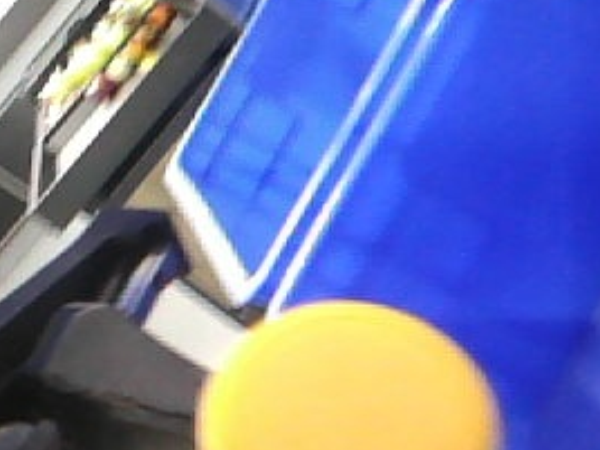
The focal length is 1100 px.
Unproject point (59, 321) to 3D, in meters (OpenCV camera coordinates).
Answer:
(-0.048, 0.019, 0.224)

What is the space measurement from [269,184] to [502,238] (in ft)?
1.462

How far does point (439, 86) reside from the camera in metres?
0.542

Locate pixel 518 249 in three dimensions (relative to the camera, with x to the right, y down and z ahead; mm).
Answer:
(114, 13, 571)

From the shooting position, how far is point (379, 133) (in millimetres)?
541

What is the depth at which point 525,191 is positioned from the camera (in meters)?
0.564

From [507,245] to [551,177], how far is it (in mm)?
42

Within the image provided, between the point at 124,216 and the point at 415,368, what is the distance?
0.128 meters

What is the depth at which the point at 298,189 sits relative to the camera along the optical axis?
0.993m

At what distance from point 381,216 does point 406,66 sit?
0.248 ft

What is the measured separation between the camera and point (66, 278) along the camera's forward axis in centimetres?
24.1

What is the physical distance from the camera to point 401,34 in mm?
584

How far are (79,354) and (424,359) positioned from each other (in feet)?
0.285

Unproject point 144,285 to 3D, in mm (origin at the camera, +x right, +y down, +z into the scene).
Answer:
(-35, 14, 252)

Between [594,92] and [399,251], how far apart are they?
129 mm

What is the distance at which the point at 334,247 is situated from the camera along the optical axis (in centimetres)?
54.9

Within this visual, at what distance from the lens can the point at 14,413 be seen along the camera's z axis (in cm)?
21.6

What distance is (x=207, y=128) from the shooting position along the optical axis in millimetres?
973
